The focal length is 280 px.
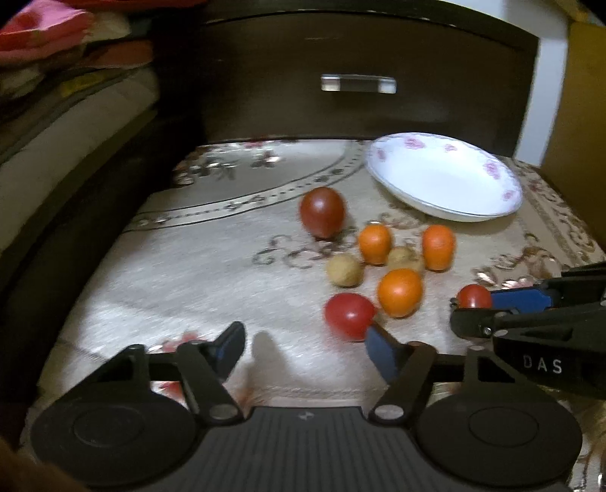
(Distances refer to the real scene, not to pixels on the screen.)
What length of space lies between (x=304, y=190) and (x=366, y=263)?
118 mm

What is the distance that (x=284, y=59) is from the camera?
0.287m

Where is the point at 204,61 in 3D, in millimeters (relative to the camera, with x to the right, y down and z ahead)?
(-133, -267, 286)

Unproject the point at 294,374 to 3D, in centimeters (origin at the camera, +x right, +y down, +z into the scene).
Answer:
(-0.6, 6.6, 15.7)

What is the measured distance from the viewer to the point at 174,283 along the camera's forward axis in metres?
0.208

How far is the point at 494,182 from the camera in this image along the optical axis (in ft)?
0.880

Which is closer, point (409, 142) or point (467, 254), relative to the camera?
point (467, 254)

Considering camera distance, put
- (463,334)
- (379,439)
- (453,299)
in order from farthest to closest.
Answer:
1. (453,299)
2. (463,334)
3. (379,439)

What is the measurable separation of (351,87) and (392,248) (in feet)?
0.728

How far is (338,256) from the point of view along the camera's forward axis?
0.199 m

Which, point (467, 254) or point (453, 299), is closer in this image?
point (453, 299)

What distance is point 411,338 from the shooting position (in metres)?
0.170

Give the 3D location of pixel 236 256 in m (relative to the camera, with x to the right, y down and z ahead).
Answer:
(-0.056, -0.005, 0.228)

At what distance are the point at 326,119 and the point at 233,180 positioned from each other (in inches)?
5.99

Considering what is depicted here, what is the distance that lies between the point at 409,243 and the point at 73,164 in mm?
330

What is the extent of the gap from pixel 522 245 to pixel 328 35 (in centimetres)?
32.3

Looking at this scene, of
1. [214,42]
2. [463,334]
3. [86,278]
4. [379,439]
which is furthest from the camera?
[214,42]

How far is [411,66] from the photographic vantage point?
0.909 feet

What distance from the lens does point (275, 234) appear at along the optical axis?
9.67 inches

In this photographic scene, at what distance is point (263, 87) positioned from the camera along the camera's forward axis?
0.317m

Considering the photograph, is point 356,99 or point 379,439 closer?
point 379,439

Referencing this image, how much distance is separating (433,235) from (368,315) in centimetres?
8.5

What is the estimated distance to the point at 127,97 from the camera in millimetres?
254
